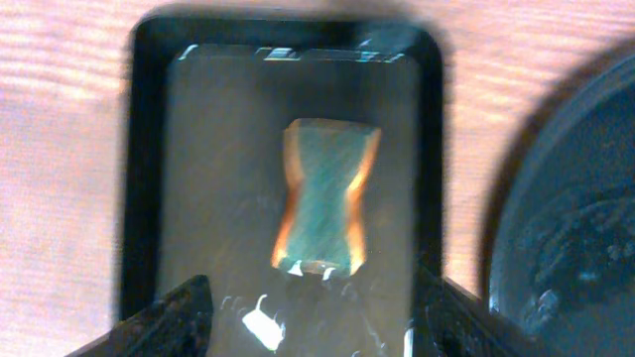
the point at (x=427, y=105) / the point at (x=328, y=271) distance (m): 0.125
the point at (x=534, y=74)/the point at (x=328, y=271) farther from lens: point at (x=534, y=74)
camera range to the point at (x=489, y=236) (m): 0.228
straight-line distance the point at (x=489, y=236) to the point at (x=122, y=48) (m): 0.289
